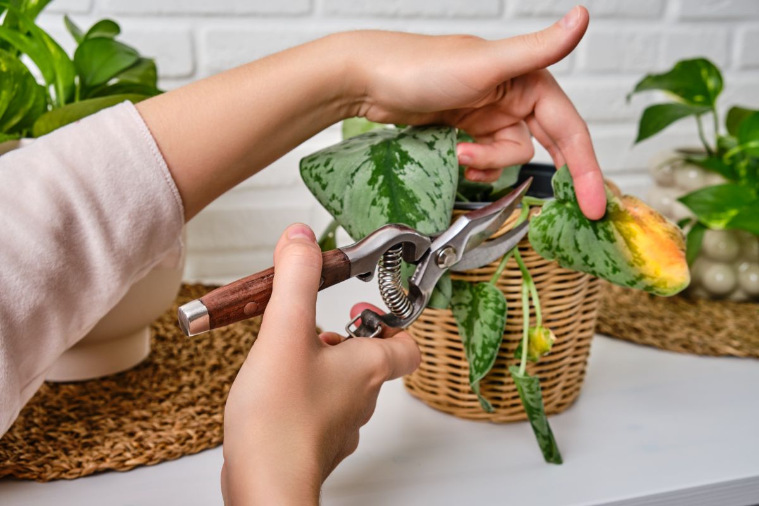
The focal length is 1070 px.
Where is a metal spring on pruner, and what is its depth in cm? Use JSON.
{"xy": [393, 283], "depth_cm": 58.7}
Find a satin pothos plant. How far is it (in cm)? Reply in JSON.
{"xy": [555, 234], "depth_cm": 62.9}
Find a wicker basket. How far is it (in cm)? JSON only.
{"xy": [498, 384], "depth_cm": 69.3}
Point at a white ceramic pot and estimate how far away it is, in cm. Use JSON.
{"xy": [122, 330], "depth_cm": 74.8}
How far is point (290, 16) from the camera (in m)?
0.983
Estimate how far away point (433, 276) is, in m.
0.619
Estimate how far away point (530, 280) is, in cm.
65.5
